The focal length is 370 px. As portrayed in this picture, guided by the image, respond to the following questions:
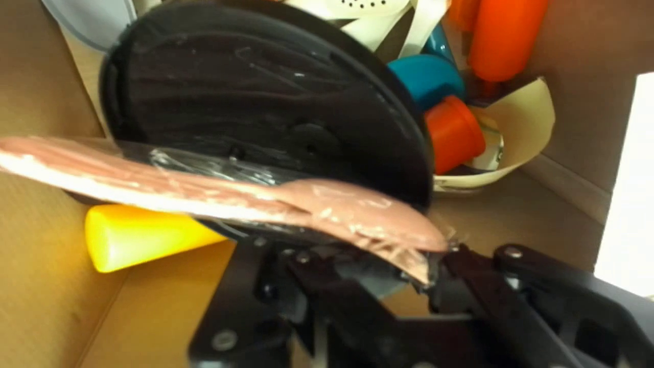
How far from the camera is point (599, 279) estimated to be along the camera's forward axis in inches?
4.25

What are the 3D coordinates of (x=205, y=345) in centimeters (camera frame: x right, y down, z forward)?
(-2.8, 3.6, 8.4)

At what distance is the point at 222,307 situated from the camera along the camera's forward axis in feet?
0.313

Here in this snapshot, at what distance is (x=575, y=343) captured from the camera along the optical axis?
0.103 meters

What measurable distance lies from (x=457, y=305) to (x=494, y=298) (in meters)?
0.014

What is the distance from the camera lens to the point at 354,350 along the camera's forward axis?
8.3 centimetres

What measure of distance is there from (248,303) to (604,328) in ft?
0.303

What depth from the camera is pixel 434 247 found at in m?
0.129

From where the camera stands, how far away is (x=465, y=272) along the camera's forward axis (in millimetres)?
107

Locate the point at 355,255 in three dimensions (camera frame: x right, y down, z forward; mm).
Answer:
(9, 23, 123)

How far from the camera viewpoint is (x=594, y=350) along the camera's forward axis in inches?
3.92

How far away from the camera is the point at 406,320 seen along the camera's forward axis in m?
0.087

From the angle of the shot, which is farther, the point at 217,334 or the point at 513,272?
the point at 513,272

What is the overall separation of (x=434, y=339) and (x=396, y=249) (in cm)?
4.9

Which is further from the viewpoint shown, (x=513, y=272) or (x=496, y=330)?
(x=513, y=272)

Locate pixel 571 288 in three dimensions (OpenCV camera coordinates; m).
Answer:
(0.067, 0.028, 0.104)

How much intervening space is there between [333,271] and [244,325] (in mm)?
32

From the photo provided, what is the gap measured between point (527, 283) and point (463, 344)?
0.040 m

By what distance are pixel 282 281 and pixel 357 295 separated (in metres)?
0.024

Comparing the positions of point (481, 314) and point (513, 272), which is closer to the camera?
point (481, 314)

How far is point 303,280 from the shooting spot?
0.108 m
